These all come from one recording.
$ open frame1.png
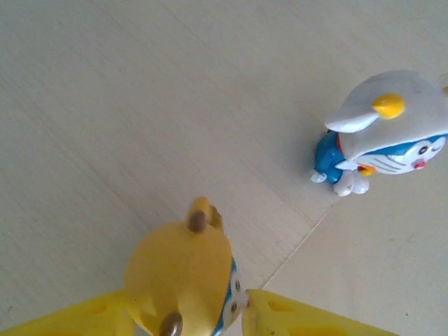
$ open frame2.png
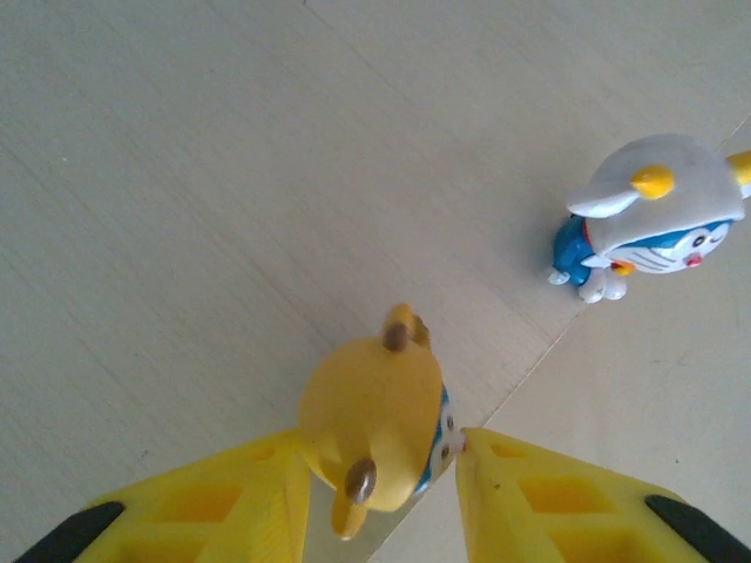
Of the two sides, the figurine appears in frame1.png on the right.
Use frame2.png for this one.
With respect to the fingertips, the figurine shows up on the right side of the frame.
